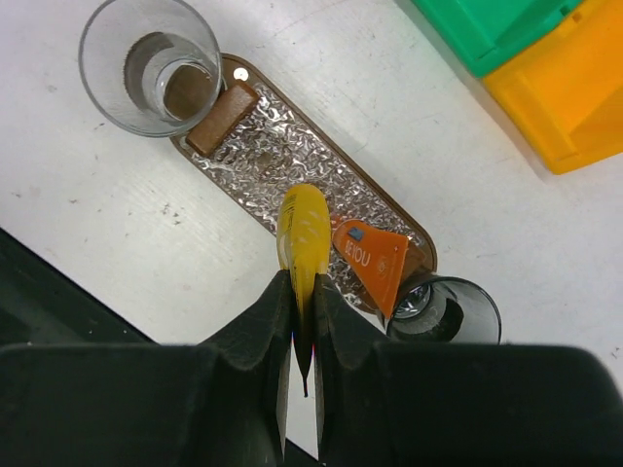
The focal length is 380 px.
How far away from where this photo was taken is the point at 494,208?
39.6 centimetres

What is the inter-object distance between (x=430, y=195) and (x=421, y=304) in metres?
0.112

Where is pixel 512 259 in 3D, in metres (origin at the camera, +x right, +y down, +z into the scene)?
(0.217, 0.029, 0.407)

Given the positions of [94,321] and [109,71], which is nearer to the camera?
[109,71]

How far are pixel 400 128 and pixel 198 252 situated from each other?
235 millimetres

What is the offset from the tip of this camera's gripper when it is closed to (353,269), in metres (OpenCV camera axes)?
(0.033, 0.006, 0.108)

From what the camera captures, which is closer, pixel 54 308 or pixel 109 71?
pixel 109 71

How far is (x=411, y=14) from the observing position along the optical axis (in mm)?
357

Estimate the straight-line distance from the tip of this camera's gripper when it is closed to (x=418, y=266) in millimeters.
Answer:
165

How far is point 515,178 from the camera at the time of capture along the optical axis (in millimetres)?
392

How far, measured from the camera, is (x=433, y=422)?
0.029 m

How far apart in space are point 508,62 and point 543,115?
58 mm

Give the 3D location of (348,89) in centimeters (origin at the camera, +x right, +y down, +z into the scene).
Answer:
(3.7, -13.7, 36.6)

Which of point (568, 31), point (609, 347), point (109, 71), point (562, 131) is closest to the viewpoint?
point (109, 71)

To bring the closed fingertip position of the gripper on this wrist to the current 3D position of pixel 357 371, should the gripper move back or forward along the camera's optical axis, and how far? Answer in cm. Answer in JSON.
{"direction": "back", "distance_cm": 10.7}

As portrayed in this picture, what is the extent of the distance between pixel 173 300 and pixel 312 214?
0.274 meters

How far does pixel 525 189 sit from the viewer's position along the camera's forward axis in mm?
394

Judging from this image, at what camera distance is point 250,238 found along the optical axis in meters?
0.386

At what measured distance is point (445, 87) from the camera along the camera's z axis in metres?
0.371

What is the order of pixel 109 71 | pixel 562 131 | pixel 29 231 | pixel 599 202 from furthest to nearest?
pixel 599 202 > pixel 29 231 > pixel 562 131 > pixel 109 71

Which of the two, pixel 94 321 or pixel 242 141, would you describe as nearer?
pixel 242 141

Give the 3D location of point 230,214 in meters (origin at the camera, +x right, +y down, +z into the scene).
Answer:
(-0.078, -0.017, 0.380)

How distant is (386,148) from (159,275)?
0.858 feet

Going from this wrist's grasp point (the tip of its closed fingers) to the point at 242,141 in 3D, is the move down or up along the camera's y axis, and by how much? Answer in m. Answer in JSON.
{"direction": "up", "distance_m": 0.084}

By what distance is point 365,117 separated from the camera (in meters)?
0.371

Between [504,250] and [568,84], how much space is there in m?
0.175

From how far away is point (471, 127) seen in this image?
379 millimetres
